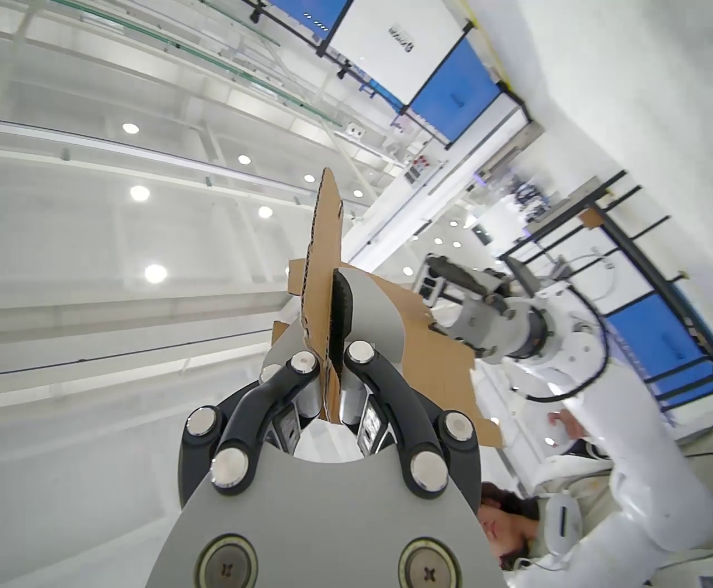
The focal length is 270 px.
Operator: If I drew a straight line from pixel column 42, row 297 to pixel column 394, row 54, how long would it be? Use m.
Robot: 4.89 m
Operator: pixel column 394, row 54 or pixel column 560, row 31 nearer to camera
Robot: pixel column 560, row 31
Operator: From this vantage point, how far off is pixel column 401, row 79? Use m.
Robot: 2.90 m
Operator: pixel column 414, row 43 further than 1.7 m from cam
Return a boolean.
Robot: true
Operator: Give the 3D distance separating pixel column 516, row 29 and pixel column 560, row 31. Use m.
Robot: 2.52 m
Operator: Estimate the distance between the camera and pixel column 42, row 297. Use m.
Robot: 3.03 m
